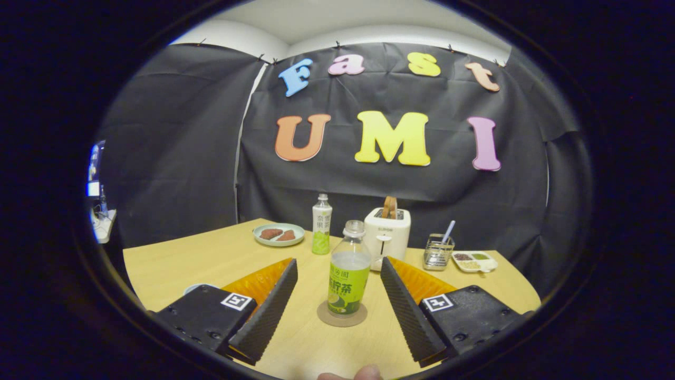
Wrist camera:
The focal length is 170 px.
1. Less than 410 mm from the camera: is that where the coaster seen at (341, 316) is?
yes
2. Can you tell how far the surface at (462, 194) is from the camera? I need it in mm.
570 mm
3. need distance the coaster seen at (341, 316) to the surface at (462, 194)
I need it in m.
0.654 m
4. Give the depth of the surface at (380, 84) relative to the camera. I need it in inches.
26.0 in
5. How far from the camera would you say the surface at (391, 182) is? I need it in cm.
67.5 cm
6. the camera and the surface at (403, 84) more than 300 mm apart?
yes
